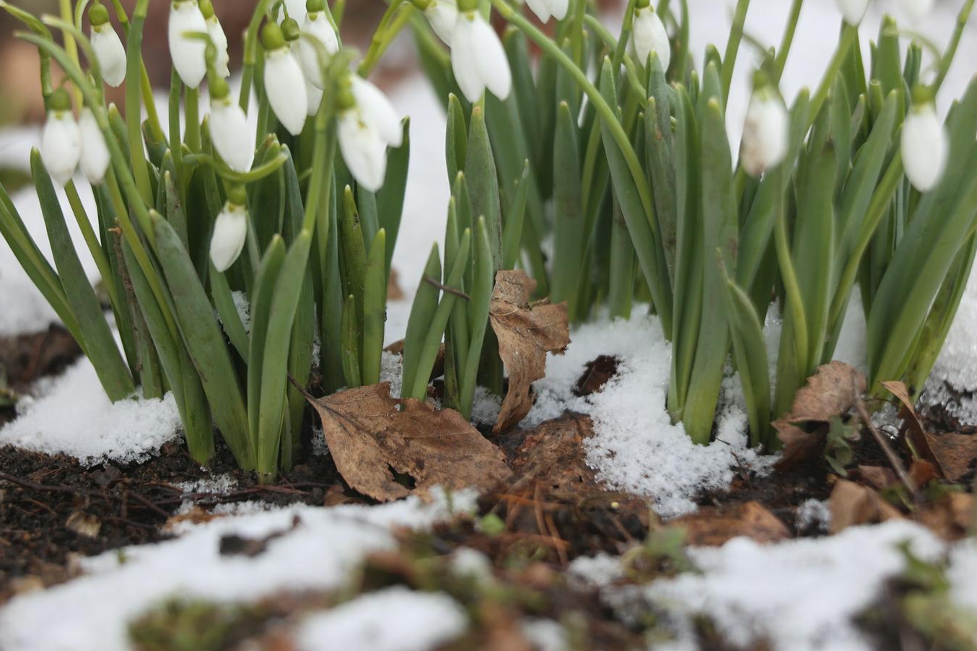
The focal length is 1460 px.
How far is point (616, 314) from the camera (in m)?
0.411
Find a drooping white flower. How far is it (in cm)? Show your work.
Location: (368, 133)
Edges: (366, 81), (371, 191)
Size in pixels = √((371 - 366)² + (191 - 81)²) = 110 px
Real size ≈ 2.3 cm
Depth = focal length · real size / size in pixels = 1460 · 2.3 / 110 = 30.5 cm
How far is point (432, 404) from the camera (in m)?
0.372
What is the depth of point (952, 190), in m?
0.349
